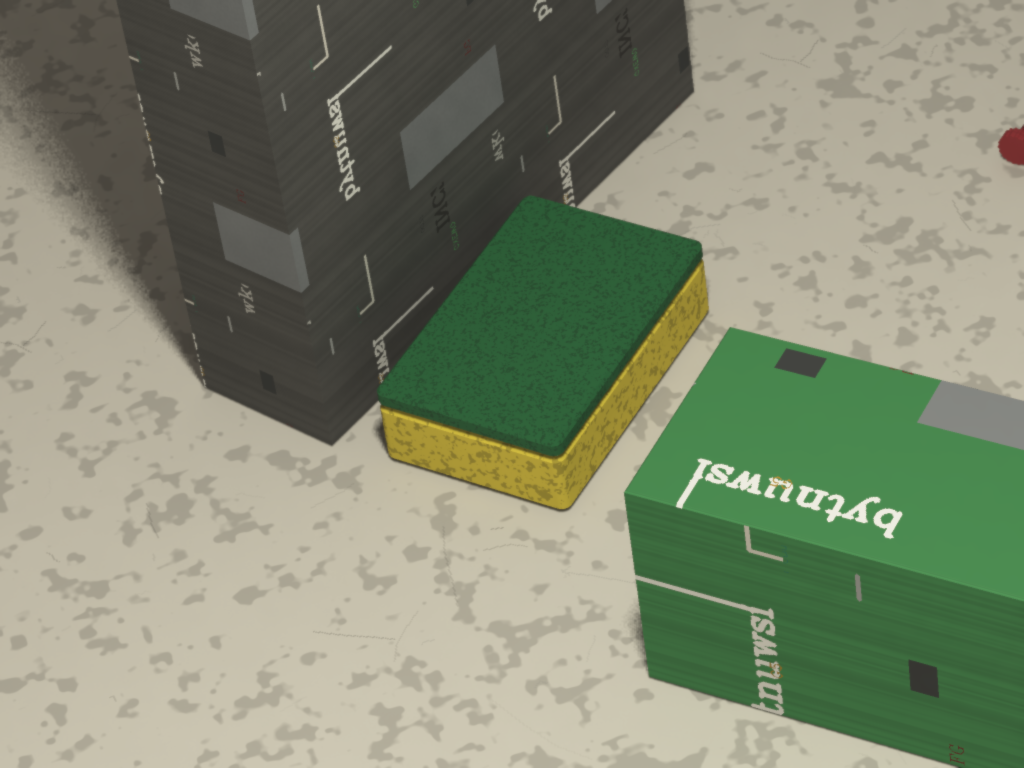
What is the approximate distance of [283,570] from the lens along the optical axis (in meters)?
1.263

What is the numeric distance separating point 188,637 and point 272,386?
0.093 metres

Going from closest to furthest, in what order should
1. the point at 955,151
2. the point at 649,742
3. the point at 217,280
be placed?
the point at 649,742 → the point at 217,280 → the point at 955,151

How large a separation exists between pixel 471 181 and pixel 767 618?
0.681 ft

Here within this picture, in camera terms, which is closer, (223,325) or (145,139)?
(223,325)

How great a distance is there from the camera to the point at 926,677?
1.156m

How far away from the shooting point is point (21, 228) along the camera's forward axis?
4.568ft

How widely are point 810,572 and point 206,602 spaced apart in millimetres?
205

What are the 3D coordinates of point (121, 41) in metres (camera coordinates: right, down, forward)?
(-0.136, -0.119, 1.459)

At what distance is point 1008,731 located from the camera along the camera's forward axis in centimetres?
115.5

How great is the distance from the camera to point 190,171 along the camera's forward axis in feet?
4.104

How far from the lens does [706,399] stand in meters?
1.184

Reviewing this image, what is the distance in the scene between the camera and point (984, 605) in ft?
3.686

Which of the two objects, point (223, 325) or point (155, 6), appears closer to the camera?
point (155, 6)

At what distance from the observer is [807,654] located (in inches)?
46.18

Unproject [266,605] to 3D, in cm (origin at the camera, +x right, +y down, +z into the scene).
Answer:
(-7.3, 6.6, 125.3)

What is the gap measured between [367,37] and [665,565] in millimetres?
185
